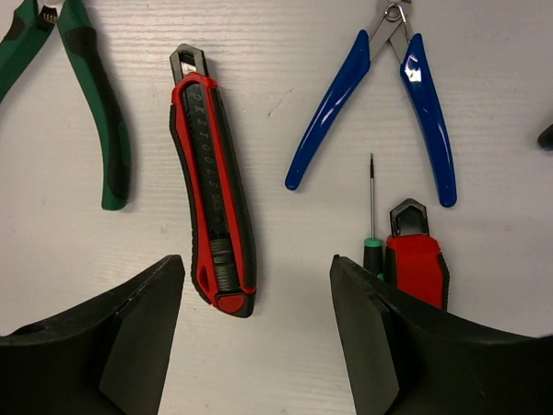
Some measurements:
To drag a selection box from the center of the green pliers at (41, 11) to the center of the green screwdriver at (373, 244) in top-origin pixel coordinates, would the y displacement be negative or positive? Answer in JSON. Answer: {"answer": "positive"}
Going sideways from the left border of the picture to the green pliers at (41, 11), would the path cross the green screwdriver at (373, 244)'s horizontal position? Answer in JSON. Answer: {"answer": "no"}
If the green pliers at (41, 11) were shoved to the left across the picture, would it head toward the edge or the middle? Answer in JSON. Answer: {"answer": "the edge"}
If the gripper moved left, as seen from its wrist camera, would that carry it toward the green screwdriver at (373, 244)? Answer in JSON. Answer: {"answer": "no"}
